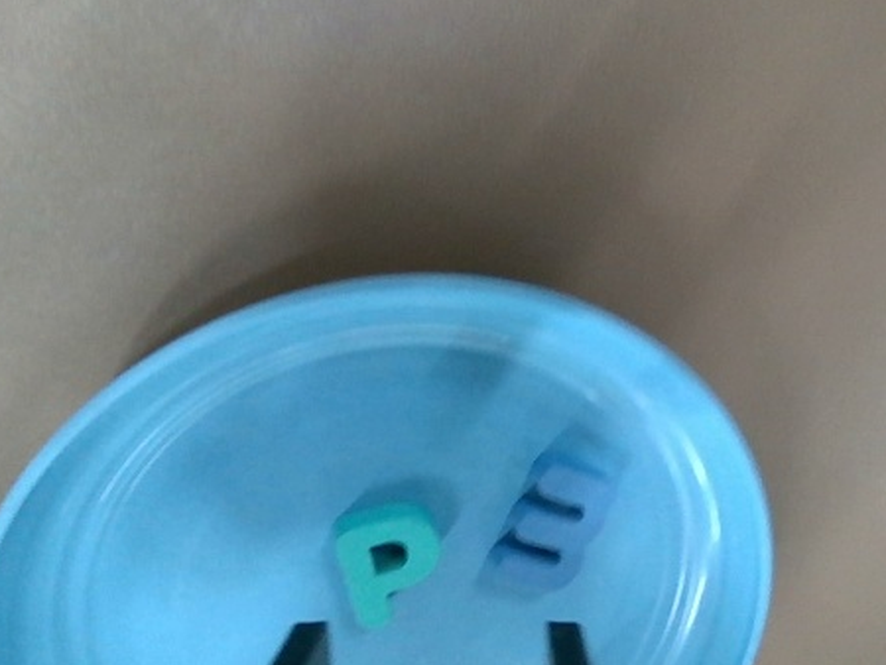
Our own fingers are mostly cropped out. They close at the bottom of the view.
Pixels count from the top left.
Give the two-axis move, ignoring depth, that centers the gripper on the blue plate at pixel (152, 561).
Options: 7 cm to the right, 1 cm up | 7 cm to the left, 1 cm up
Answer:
7 cm to the left, 1 cm up
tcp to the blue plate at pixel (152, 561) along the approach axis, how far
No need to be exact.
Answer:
2 cm.
